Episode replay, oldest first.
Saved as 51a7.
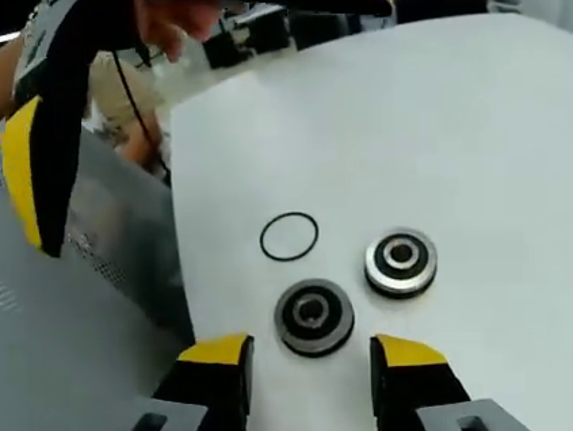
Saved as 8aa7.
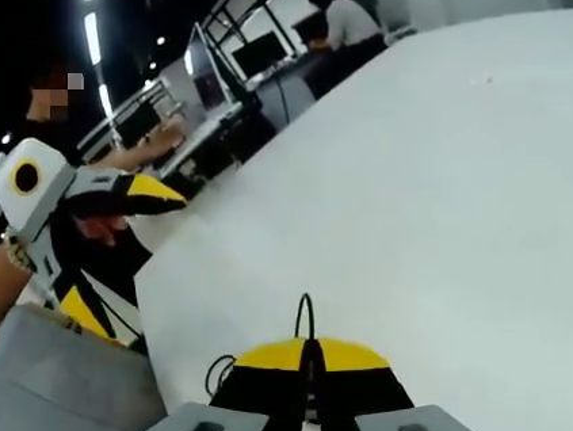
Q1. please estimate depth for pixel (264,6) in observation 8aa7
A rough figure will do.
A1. Roughly 333 cm.

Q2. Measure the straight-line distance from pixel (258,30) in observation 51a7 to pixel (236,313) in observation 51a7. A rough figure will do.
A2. Roughly 392 cm.

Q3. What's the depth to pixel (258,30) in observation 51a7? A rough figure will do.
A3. Roughly 319 cm.

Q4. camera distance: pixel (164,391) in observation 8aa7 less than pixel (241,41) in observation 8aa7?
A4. Yep.

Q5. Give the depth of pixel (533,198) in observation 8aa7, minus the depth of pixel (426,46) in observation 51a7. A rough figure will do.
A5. -25 cm.

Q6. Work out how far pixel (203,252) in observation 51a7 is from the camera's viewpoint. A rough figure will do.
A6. Roughly 22 cm.

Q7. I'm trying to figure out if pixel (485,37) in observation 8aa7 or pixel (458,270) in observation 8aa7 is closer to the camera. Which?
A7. Pixel (458,270) in observation 8aa7.

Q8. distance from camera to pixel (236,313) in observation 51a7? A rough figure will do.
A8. Roughly 17 cm.

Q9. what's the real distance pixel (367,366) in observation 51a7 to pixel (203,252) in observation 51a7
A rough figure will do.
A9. Roughly 15 cm.

